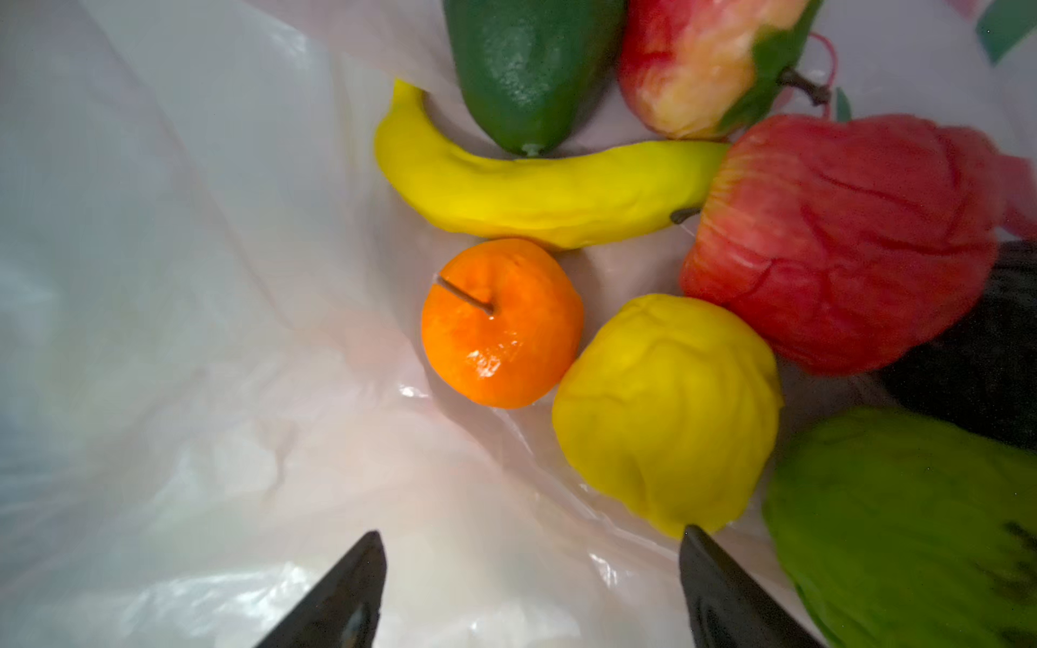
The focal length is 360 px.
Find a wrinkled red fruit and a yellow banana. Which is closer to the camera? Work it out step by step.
Wrinkled red fruit: pixel (844, 248), depth ≈ 9.6 cm
Yellow banana: pixel (606, 196), depth ≈ 13.4 cm
Compare the depths: 9.6 < 13.4
Answer: wrinkled red fruit
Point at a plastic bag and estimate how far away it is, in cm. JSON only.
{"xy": [232, 422], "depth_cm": 19.9}
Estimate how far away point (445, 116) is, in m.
0.18
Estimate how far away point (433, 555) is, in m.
0.17
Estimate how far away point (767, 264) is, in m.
0.10
